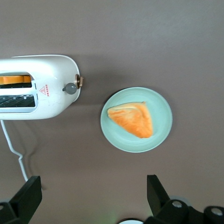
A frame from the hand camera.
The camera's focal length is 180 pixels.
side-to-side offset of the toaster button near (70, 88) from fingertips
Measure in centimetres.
Probably 6.7 centimetres to the left.
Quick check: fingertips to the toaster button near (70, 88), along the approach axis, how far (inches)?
8.9 inches or so.
